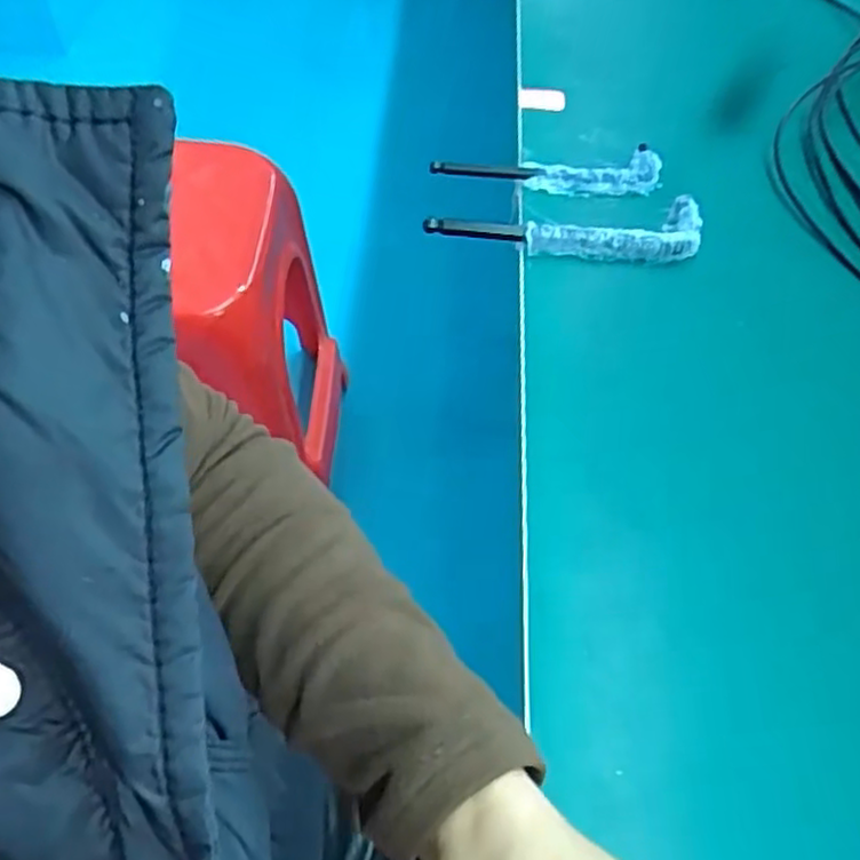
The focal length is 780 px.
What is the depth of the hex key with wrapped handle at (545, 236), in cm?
51.2
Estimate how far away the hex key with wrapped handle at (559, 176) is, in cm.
54.7
